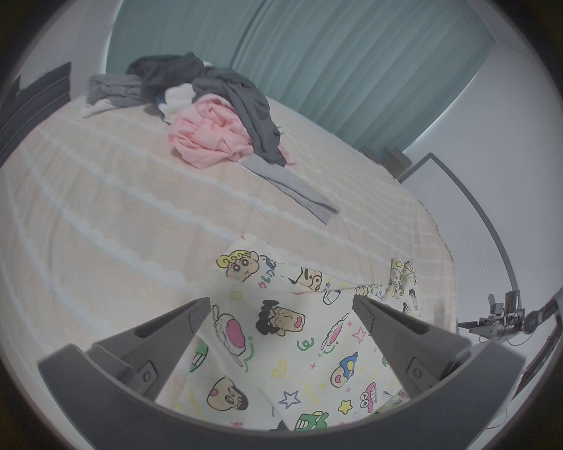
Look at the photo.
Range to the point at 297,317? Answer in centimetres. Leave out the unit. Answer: 17.3
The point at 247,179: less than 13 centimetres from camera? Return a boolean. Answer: false
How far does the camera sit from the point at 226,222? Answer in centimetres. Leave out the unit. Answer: 20.3
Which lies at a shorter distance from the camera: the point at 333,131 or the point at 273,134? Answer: point at 273,134
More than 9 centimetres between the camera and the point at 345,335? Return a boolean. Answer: true
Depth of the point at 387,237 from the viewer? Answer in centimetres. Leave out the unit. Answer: 43.3
